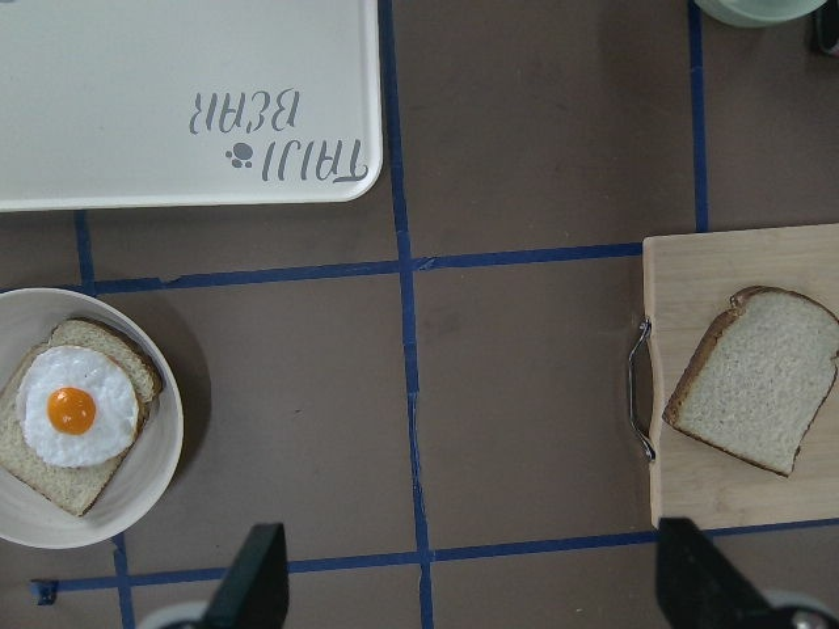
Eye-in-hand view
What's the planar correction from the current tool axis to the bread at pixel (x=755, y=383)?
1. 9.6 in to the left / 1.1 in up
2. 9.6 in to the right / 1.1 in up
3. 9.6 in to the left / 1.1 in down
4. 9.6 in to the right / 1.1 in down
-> 4. 9.6 in to the right / 1.1 in down
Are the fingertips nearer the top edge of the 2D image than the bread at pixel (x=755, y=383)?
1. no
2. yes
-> 1. no
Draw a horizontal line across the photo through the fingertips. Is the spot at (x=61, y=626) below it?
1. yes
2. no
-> 1. yes
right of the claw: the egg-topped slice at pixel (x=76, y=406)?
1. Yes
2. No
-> 2. No
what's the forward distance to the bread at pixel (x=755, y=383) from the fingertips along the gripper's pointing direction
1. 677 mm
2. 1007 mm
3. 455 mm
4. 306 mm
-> 4. 306 mm
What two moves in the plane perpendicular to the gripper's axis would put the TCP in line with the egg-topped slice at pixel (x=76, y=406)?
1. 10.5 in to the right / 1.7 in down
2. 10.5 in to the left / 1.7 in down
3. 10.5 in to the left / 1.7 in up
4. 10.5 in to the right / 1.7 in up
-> 2. 10.5 in to the left / 1.7 in down
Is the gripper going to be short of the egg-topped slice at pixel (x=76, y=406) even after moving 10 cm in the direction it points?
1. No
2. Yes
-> 2. Yes
